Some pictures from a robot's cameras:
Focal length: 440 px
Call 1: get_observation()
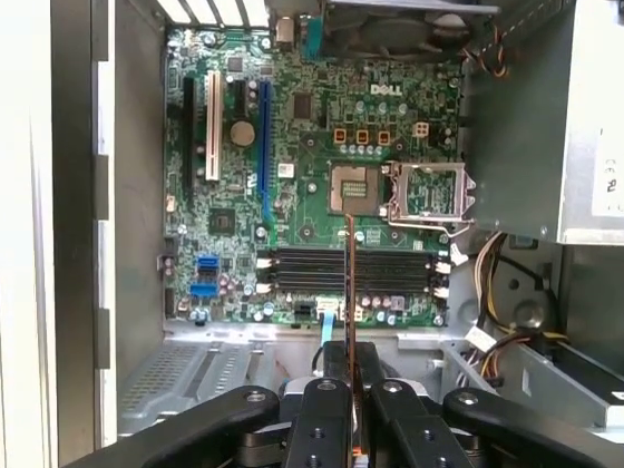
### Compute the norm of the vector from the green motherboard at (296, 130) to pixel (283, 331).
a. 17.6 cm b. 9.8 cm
a

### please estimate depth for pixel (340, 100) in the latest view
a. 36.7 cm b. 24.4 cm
a

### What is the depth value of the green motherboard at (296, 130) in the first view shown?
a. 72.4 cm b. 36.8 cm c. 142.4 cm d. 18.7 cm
b

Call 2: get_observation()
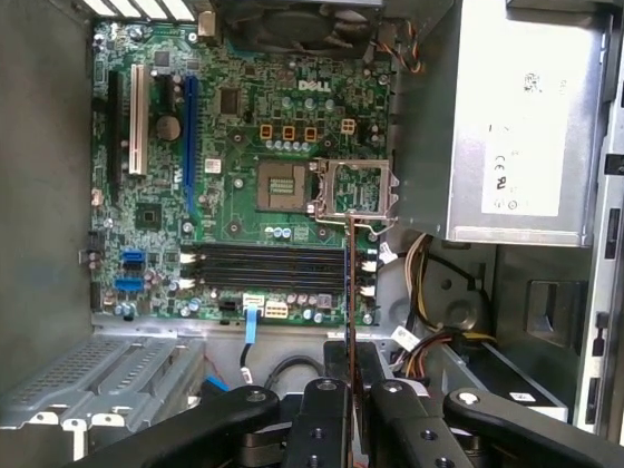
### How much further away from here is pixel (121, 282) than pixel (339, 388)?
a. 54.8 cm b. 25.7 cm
b

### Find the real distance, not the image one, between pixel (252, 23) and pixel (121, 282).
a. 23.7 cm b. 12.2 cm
a

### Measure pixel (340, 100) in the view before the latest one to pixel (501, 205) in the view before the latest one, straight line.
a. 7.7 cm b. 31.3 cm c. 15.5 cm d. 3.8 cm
c

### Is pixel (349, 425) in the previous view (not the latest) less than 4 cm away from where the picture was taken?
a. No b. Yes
a

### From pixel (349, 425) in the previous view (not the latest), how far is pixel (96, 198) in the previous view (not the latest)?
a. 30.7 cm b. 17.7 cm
b

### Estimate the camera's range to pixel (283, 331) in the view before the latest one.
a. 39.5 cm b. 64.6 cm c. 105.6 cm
a

